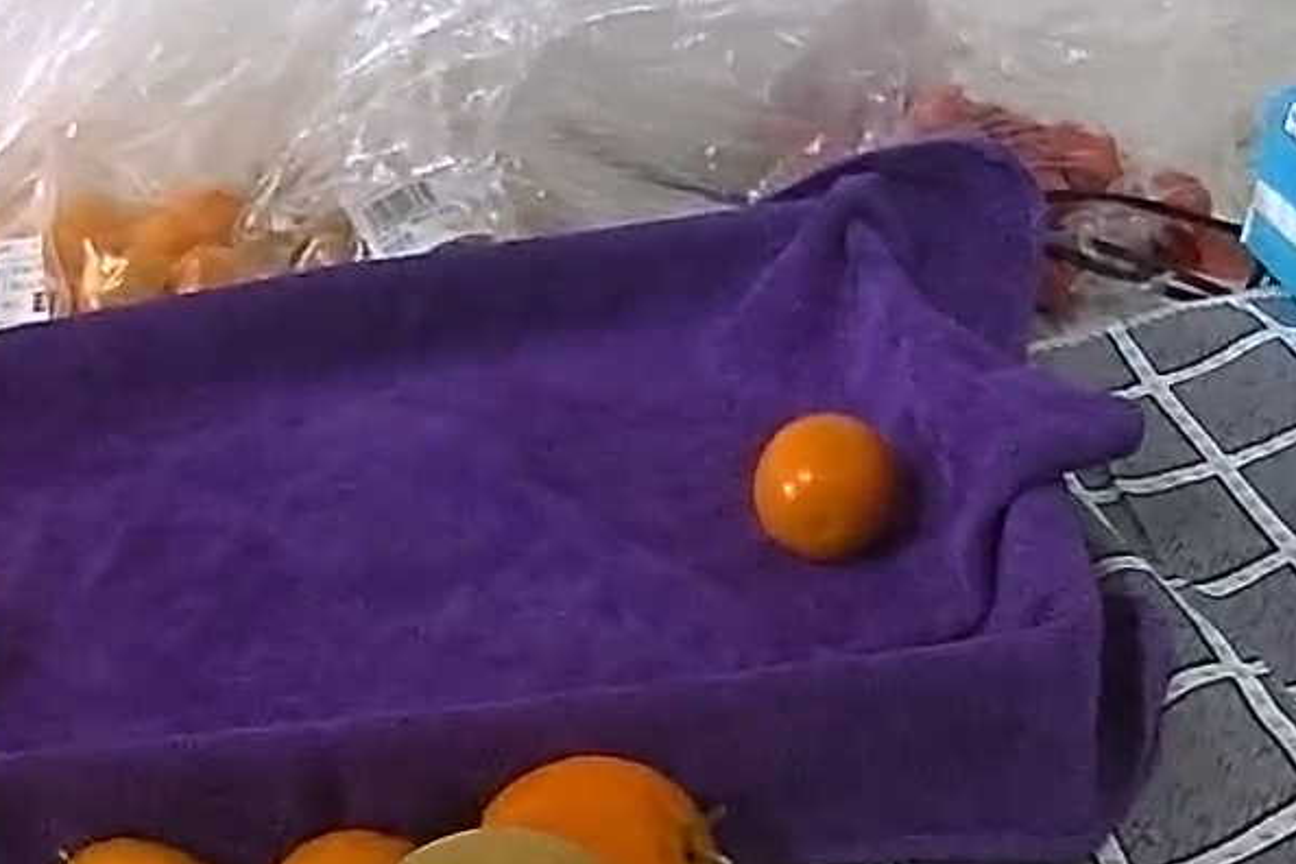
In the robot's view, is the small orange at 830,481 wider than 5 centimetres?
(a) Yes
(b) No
(b) No
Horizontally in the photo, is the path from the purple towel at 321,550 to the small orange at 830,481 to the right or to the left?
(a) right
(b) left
(a) right
